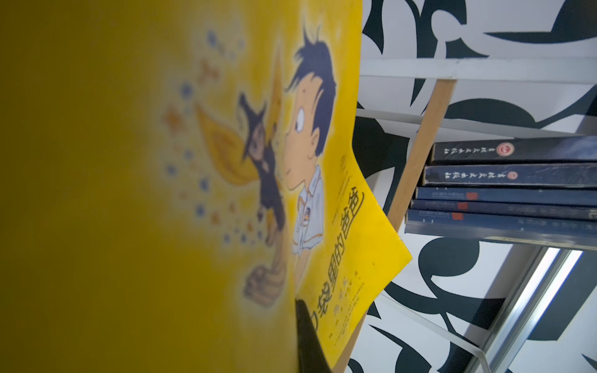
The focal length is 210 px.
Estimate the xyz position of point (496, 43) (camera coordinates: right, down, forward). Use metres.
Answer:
(0.324, -0.209, 0.322)

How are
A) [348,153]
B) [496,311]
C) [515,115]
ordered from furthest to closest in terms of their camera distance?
[496,311] > [515,115] > [348,153]

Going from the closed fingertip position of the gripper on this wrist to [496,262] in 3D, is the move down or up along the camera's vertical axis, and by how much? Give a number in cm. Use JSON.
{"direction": "down", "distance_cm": 6.5}

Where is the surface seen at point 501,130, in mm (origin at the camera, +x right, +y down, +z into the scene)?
(340, -86, 330)

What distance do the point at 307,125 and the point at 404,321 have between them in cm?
51.8

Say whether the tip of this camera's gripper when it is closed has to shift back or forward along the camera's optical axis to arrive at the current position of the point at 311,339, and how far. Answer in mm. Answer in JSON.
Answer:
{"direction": "back", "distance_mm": 26}

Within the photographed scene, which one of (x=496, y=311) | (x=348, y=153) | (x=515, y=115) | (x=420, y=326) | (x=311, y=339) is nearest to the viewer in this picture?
(x=311, y=339)

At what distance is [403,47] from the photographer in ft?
1.273

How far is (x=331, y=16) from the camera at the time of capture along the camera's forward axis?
0.276 feet

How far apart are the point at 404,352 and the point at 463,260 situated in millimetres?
230

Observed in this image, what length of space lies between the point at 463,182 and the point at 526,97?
307 millimetres

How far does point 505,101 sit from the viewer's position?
12.76 inches

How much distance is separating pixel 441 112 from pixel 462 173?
0.144ft

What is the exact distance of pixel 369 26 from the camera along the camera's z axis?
412 millimetres

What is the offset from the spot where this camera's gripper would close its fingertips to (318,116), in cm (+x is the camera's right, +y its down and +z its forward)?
(1.6, -8.2, 0.2)

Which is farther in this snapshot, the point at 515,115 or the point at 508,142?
the point at 515,115

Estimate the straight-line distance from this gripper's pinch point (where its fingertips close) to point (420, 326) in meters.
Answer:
0.484

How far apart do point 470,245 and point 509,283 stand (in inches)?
2.85

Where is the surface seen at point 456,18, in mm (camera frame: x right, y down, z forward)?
(280, -261, 344)

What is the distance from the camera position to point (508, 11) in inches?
12.25

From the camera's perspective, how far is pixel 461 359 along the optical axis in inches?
15.51

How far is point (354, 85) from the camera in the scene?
4.43 inches

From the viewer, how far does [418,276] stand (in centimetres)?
42.0

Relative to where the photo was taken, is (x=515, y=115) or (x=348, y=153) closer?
(x=348, y=153)

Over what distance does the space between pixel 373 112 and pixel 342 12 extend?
0.380 metres

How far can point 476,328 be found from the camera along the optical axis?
1.233ft

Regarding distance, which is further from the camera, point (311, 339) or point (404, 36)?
point (404, 36)
